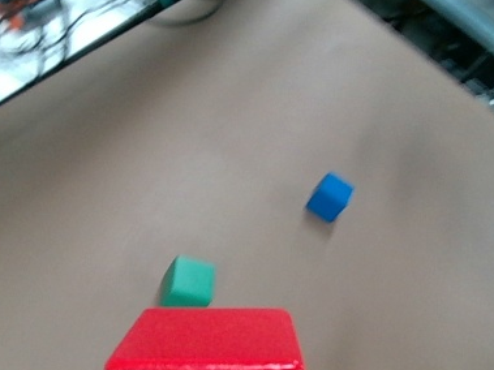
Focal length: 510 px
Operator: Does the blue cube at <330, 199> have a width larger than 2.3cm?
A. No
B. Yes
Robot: B. Yes
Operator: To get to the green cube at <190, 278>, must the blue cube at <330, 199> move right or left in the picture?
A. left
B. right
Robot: A. left
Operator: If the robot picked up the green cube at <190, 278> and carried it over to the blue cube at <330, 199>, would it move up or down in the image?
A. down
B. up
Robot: B. up
